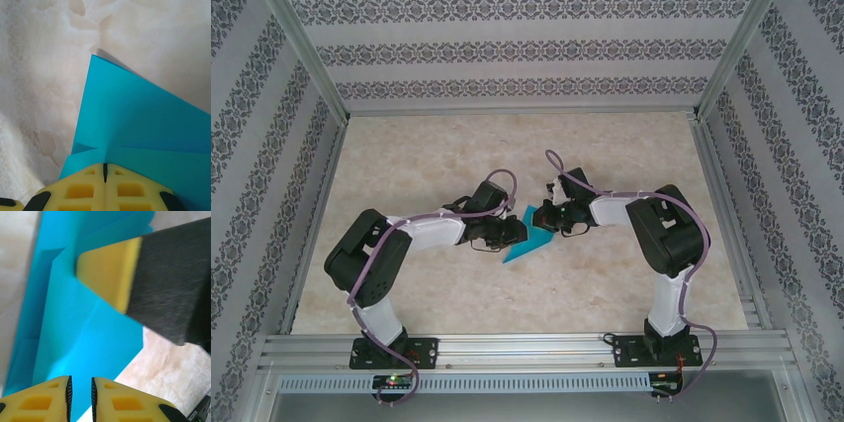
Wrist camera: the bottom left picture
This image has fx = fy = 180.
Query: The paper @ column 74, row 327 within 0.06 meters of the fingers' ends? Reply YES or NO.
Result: YES
